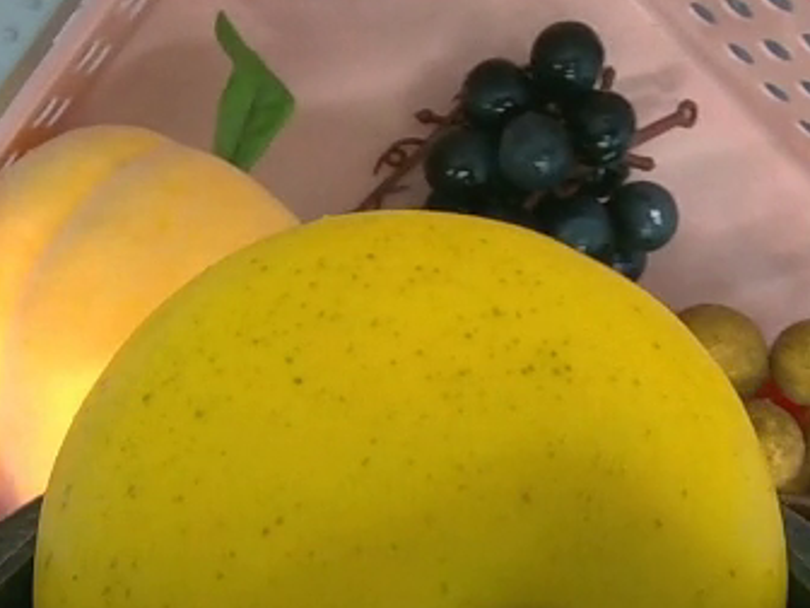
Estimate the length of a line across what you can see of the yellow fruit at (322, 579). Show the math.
Actual span ≈ 7.4 cm
Endpoints: (34, 579), (787, 579)
Apparent span = 787 − 34 = 753 px
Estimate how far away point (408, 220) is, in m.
0.100
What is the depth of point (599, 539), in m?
0.084
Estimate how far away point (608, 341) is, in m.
0.091
